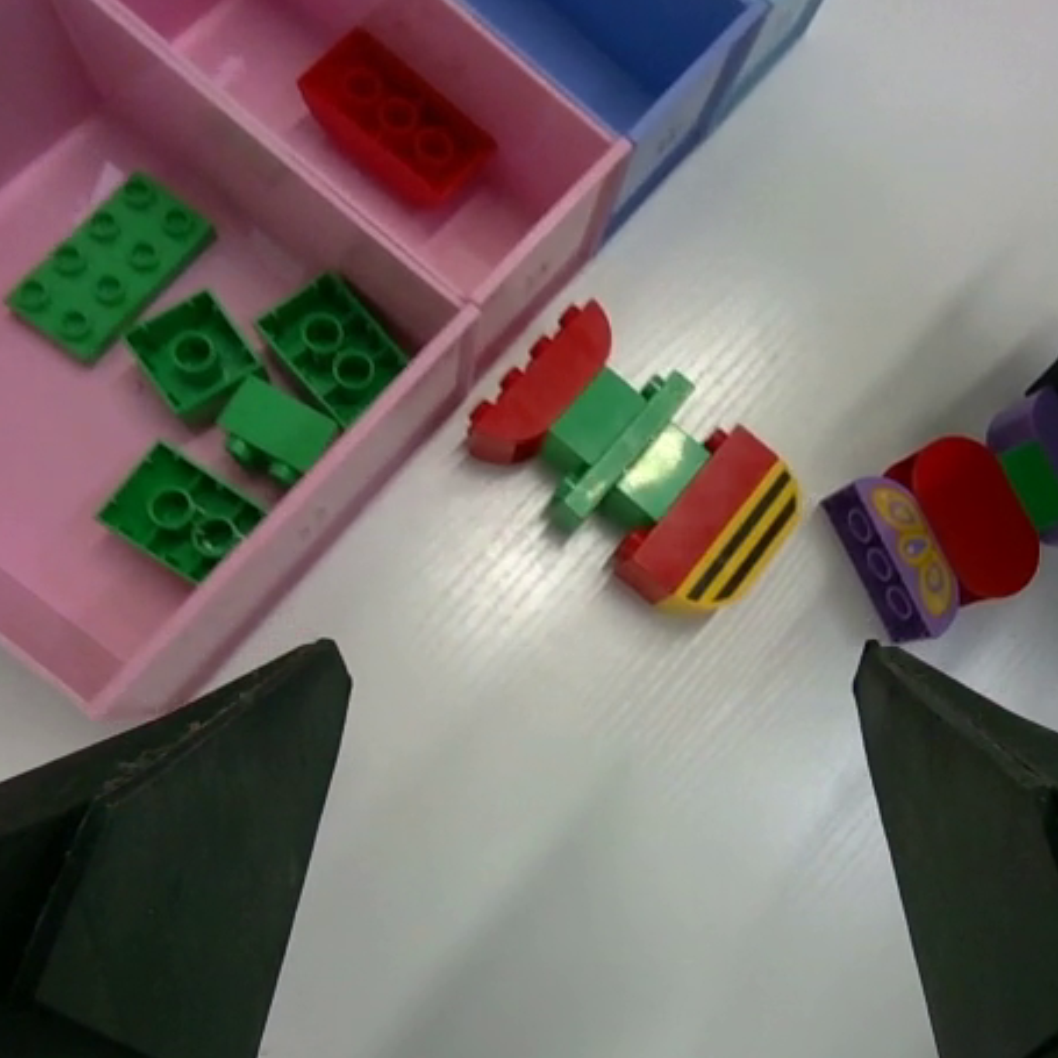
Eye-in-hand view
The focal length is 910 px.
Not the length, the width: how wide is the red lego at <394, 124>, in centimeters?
3.7 cm
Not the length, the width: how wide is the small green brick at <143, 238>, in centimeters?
3.2 cm
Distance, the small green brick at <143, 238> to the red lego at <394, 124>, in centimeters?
9.4 cm
